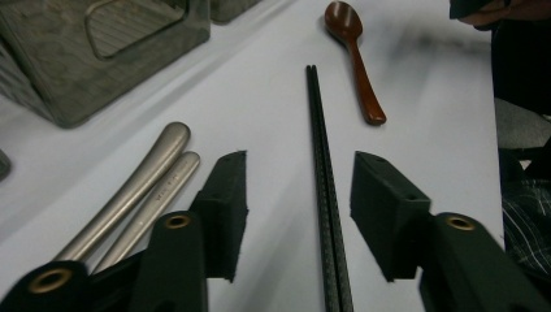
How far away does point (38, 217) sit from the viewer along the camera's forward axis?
0.138m

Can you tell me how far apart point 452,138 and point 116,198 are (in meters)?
0.238

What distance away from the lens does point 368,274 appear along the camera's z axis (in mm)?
143

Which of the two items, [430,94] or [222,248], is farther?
[430,94]

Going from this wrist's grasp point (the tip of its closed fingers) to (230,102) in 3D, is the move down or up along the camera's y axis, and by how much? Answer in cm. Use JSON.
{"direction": "up", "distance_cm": 4.8}

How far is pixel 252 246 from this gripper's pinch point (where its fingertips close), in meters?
0.054

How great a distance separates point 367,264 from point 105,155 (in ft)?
0.526

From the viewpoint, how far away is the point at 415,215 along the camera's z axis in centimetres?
7.0

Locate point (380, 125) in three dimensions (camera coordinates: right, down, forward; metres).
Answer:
(0.081, -0.024, 0.219)

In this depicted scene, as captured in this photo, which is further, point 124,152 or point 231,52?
point 231,52

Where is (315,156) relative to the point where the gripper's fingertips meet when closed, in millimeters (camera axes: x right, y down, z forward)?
(17, -7, 75)

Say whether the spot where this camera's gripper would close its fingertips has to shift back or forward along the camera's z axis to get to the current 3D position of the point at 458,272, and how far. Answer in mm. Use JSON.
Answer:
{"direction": "back", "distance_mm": 60}

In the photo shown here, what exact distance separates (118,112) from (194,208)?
0.150 m

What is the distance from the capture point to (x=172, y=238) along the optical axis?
62 millimetres

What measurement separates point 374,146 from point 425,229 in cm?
13.9

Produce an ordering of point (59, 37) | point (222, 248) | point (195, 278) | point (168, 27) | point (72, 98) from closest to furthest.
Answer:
1. point (195, 278)
2. point (222, 248)
3. point (59, 37)
4. point (72, 98)
5. point (168, 27)

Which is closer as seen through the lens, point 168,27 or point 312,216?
point 312,216

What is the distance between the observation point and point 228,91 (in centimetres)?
22.0

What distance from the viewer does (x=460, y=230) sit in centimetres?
6.3

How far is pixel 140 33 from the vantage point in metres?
0.251

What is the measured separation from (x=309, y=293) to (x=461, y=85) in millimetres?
255

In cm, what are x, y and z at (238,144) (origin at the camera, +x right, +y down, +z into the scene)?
(-2.5, -0.7, 18.7)

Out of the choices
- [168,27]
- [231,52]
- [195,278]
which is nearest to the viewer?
[195,278]

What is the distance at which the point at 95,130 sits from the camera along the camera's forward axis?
0.177m

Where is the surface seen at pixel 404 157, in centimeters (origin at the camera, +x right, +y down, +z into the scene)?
(9.2, 0.1, 20.1)

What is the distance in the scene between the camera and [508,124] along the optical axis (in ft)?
4.179

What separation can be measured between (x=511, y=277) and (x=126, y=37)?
290mm
